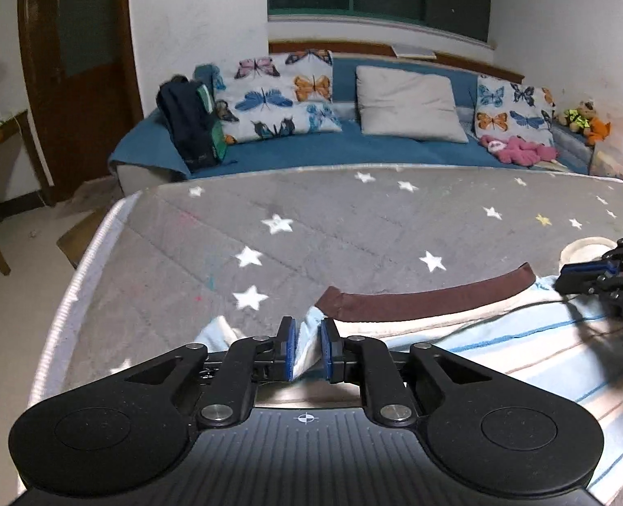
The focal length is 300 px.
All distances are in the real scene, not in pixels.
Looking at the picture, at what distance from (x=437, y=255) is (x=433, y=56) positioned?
79.26 inches

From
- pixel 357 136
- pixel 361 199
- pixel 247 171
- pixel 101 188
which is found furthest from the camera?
pixel 101 188

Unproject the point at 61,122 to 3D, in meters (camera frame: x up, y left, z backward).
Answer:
(0.935, 1.784, -1.468)

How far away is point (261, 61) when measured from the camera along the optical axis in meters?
1.276

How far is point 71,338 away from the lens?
18.0 cm

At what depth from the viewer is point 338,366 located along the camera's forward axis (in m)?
0.097

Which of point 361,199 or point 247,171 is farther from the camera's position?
point 247,171

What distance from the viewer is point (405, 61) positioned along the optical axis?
1509mm

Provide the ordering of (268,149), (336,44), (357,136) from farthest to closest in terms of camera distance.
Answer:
1. (336,44)
2. (357,136)
3. (268,149)

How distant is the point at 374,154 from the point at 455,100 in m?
0.902

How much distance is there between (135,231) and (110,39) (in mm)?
2029

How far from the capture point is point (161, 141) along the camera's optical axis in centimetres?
91.9

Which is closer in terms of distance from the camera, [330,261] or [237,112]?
[330,261]

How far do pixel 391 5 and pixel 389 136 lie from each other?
1559 millimetres

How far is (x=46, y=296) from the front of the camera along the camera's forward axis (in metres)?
1.023

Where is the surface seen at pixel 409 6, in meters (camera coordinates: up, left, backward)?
(2.083, -0.846, -1.848)

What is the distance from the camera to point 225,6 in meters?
1.208

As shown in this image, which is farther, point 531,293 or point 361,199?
point 361,199

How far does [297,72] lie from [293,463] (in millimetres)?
1573

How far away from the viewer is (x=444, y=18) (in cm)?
189.5

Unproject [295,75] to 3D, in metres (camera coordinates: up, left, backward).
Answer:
(0.869, 0.074, -1.317)

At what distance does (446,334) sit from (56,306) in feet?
4.860

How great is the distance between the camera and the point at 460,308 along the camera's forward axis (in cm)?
18.7
